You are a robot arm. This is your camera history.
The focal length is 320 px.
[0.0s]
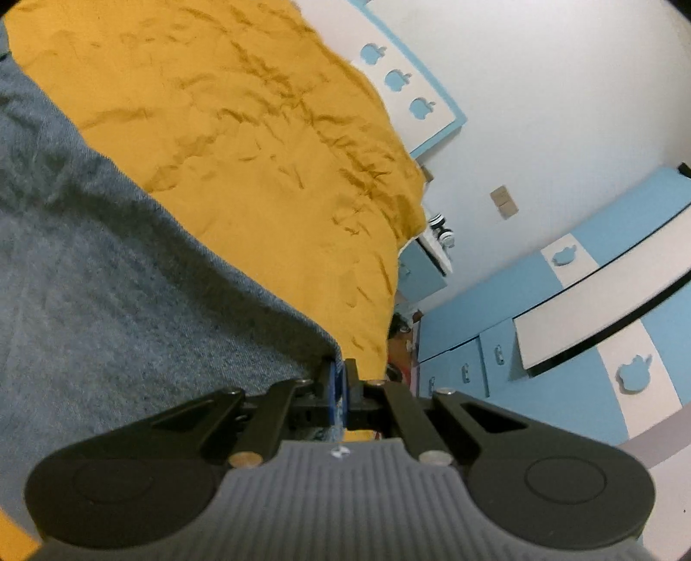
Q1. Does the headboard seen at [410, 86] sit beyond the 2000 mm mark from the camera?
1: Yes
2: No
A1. 2

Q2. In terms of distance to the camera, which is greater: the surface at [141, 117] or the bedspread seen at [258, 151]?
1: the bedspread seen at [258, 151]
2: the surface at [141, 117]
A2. 1

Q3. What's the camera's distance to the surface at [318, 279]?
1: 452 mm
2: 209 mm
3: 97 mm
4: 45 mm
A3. 1

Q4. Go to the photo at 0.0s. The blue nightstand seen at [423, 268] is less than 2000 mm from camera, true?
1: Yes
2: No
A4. 1

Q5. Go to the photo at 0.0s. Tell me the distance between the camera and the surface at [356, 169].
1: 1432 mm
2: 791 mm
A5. 2

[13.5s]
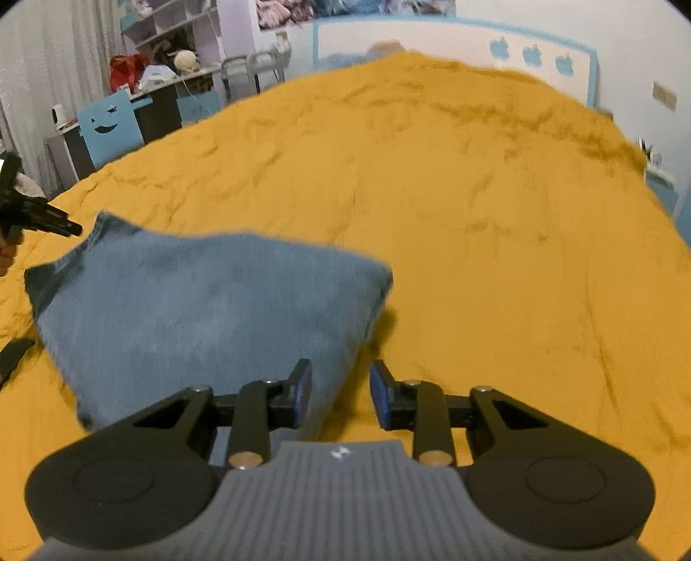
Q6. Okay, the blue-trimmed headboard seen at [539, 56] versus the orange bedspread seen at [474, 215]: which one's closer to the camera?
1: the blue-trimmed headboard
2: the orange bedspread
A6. 2

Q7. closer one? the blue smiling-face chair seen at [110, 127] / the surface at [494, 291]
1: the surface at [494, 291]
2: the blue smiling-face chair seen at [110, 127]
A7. 1

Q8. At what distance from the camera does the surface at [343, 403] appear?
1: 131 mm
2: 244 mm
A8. 2

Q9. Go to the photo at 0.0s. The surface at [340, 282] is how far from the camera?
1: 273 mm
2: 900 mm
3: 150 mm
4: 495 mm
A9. 4

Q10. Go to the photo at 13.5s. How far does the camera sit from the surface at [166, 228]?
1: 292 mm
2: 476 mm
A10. 2

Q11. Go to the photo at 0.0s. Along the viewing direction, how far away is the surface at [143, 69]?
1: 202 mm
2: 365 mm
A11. 2

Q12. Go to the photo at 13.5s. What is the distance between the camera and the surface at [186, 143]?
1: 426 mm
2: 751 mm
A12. 2

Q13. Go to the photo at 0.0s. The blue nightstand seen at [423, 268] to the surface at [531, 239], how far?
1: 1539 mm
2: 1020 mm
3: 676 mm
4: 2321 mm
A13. 3

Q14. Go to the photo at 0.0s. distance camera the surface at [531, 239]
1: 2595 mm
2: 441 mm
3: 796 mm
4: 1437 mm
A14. 4

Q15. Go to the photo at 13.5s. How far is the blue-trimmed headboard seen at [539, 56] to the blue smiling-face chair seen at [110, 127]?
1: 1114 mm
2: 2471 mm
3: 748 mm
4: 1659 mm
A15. 2

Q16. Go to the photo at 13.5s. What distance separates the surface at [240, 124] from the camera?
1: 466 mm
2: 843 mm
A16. 2

